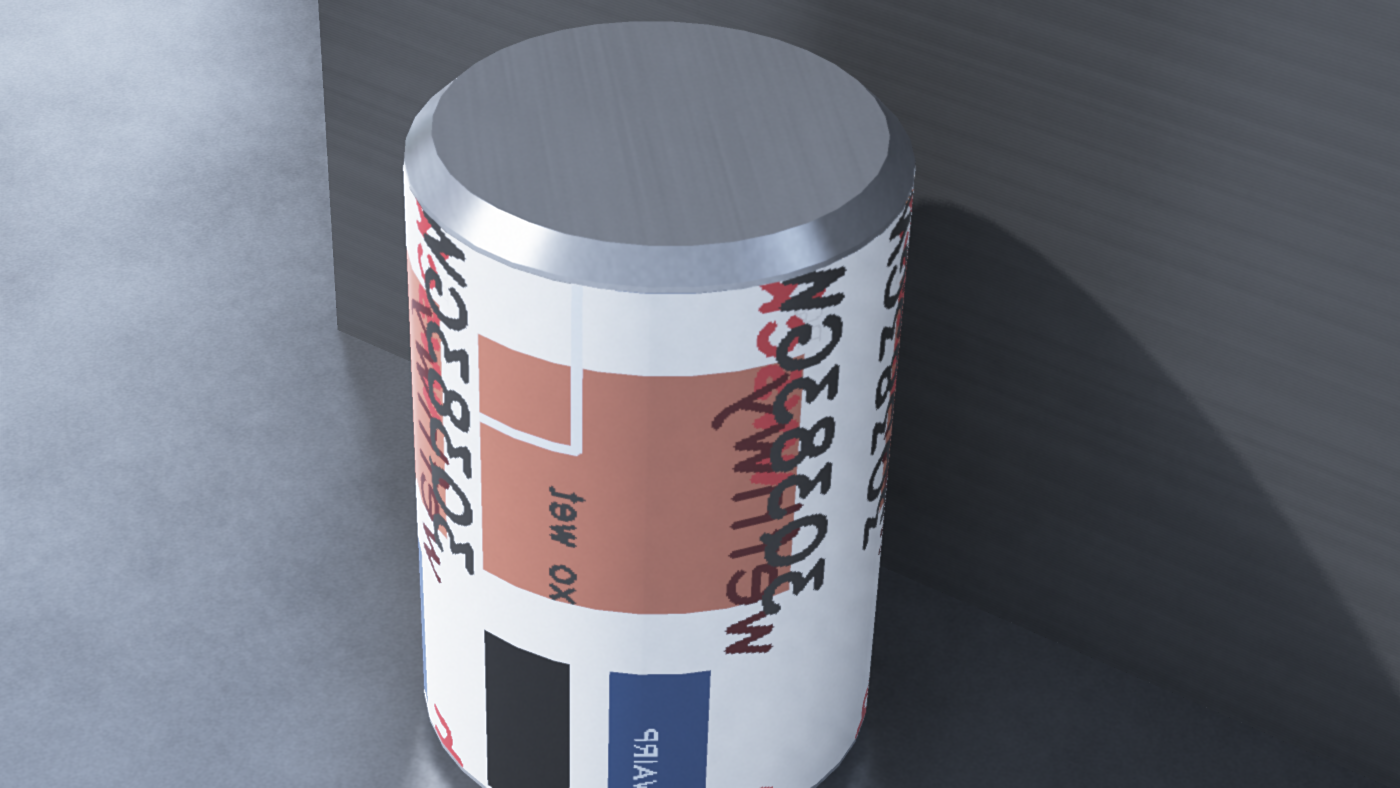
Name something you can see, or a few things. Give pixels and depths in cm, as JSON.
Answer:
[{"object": "can", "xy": [652, 405], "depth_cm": 35.6}]

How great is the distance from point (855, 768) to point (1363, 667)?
8.3cm

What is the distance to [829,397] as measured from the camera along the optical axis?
0.367m

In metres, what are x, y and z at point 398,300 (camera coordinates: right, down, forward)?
(-0.059, -0.018, 0.510)

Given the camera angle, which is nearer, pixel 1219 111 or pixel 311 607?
pixel 1219 111

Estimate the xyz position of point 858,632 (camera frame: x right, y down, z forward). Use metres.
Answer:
(0.025, 0.037, 0.406)

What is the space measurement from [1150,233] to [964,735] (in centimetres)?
9.1

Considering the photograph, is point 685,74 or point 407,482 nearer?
point 685,74

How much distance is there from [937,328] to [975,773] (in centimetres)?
7.4

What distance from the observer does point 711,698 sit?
0.389m

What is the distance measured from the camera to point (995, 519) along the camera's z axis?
1.464 feet

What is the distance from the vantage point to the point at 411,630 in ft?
1.473

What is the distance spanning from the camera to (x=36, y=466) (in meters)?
0.484

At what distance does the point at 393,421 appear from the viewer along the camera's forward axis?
499 millimetres

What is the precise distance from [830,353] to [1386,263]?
3.34 inches

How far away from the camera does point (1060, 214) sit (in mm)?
408

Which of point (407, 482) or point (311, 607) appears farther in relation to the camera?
point (407, 482)

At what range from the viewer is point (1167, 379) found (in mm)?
411
